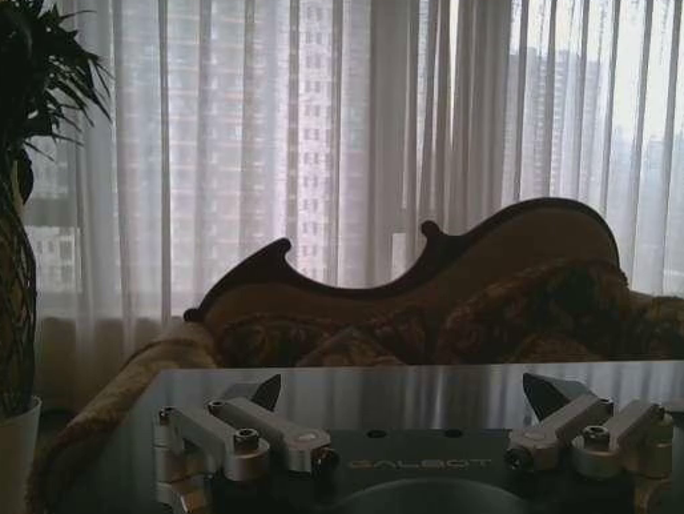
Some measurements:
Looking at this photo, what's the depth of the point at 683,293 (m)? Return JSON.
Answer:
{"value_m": 2.726}
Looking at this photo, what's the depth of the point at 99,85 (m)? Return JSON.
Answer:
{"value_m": 2.356}
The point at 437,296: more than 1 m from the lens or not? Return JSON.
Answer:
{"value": true}
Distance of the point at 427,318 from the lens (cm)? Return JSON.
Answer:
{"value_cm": 180.1}
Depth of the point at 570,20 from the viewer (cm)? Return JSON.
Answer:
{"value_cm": 258.2}
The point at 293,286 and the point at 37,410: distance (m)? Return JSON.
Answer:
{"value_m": 0.936}
